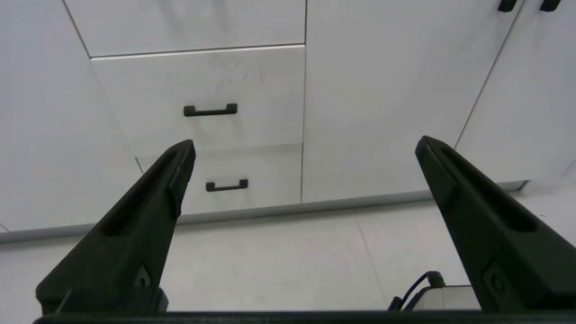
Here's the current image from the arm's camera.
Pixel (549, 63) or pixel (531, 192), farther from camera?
pixel (531, 192)
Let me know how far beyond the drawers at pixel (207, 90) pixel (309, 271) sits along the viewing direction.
214mm
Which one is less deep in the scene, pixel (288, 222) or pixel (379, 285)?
pixel (379, 285)
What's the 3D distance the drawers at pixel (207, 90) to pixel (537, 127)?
797mm
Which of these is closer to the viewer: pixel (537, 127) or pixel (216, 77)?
pixel (216, 77)
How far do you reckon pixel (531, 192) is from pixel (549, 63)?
512mm
